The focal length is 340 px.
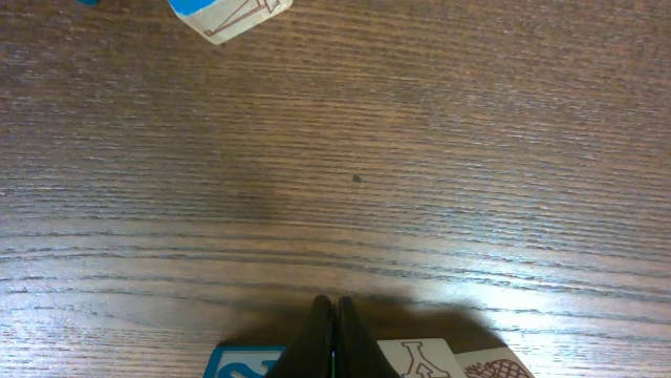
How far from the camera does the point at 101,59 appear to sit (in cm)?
10.9

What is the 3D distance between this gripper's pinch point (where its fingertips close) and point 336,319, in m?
0.02

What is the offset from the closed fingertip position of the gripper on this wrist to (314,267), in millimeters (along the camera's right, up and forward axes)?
(-7, 5, 34)

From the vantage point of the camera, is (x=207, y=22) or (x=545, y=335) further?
(x=545, y=335)

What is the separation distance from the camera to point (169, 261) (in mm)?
124

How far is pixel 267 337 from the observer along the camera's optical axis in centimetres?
13.3

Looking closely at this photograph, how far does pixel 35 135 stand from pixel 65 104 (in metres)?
0.01

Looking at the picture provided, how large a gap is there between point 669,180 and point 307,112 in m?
0.14

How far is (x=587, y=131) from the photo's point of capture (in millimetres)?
125

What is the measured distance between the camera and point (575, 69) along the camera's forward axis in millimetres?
120

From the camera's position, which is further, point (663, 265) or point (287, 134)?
point (663, 265)

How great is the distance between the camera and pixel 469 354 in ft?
0.45

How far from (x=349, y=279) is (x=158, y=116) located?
0.09 m

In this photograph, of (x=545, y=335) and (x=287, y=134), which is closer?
(x=287, y=134)

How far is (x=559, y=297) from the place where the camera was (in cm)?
13.8

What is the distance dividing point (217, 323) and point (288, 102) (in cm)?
8.8

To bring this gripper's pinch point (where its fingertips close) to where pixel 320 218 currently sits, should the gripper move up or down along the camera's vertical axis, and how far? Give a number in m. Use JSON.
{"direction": "up", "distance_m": 0.023}

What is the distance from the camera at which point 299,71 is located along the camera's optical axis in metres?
0.11

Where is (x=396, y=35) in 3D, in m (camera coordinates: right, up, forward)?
(0.022, 0.051, 0.114)

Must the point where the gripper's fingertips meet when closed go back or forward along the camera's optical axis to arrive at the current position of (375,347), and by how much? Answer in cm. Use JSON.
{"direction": "back", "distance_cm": 3.0}

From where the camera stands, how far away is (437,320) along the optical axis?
5.37 inches

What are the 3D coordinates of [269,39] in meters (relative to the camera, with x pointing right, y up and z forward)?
(-0.021, 0.049, 0.111)

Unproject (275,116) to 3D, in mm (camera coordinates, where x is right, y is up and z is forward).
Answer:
(-20, 25, 116)

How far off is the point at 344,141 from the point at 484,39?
0.06m

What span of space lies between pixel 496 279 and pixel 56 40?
177 millimetres
